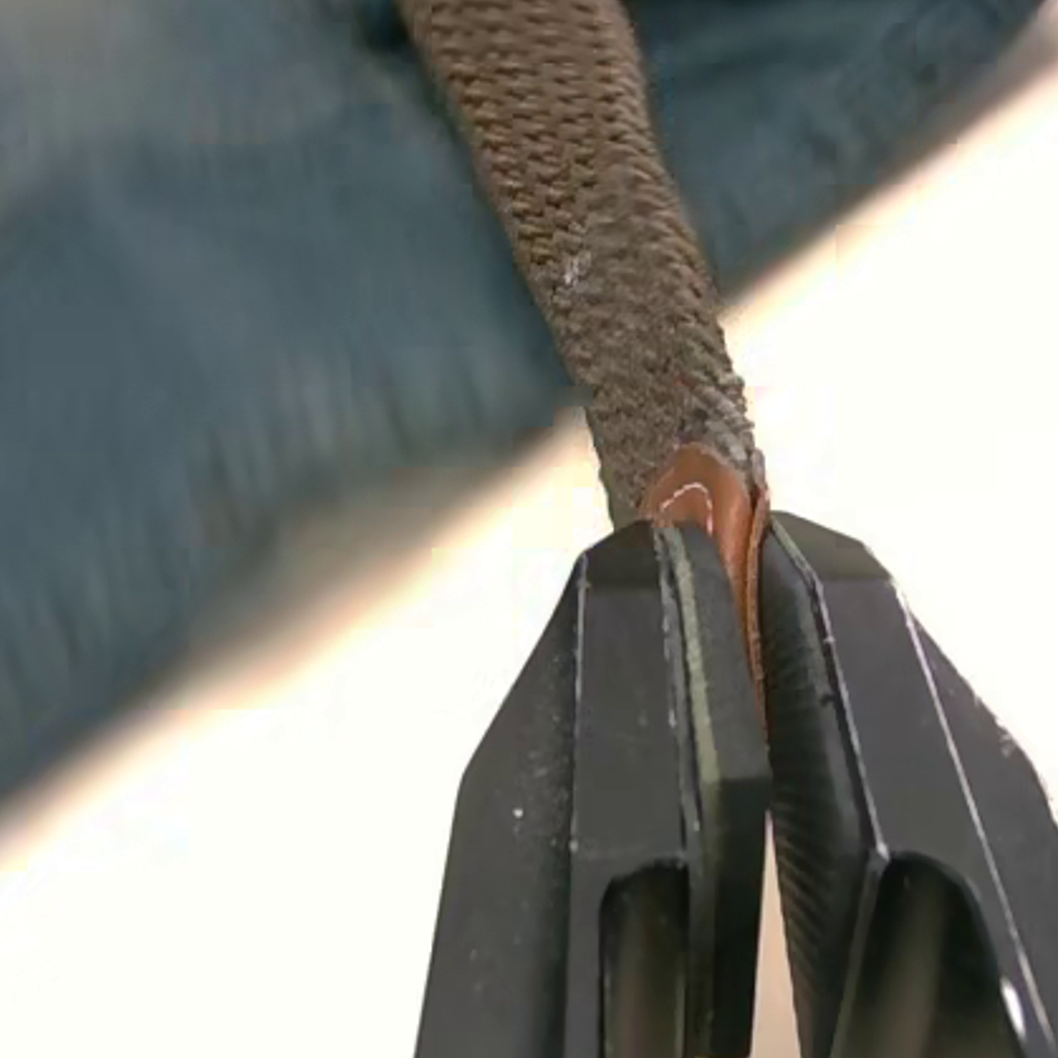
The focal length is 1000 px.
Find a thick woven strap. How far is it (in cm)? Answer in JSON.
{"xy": [508, 3], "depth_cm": 15.5}
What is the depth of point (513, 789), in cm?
6.3
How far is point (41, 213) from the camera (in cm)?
20.2
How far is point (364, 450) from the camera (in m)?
0.18
